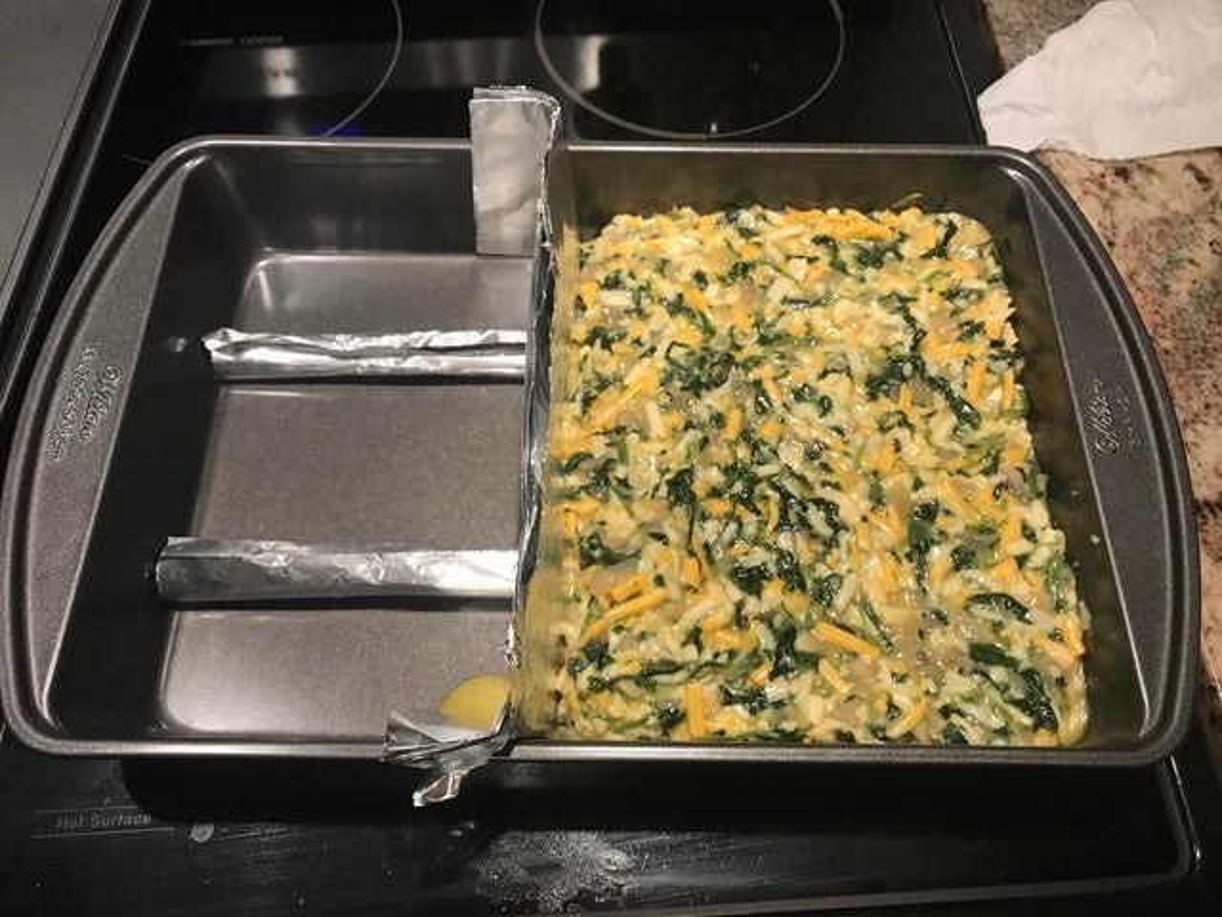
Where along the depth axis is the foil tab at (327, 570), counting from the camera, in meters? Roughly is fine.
0.52 m
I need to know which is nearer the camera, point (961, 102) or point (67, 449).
point (67, 449)
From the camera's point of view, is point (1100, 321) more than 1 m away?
no
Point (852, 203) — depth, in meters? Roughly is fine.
0.56 m
